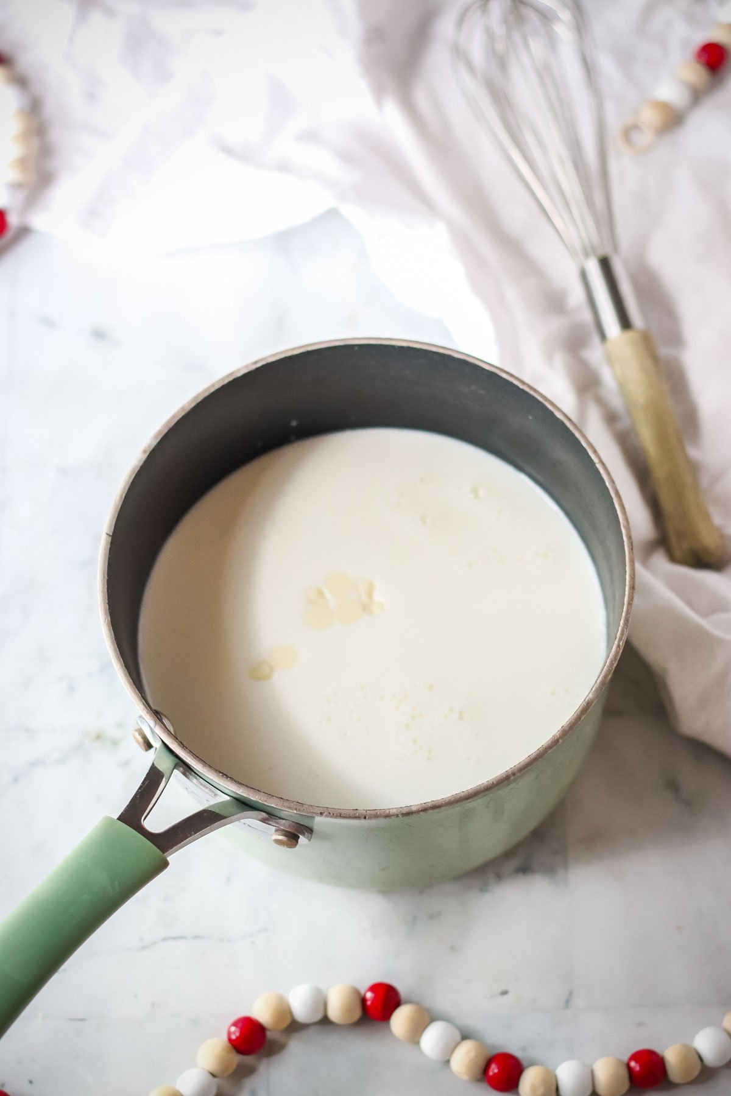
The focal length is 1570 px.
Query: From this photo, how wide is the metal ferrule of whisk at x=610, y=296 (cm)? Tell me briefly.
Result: That'd be about 1.6 cm.
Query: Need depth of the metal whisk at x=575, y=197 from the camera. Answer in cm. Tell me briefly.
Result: Around 57.5 cm.
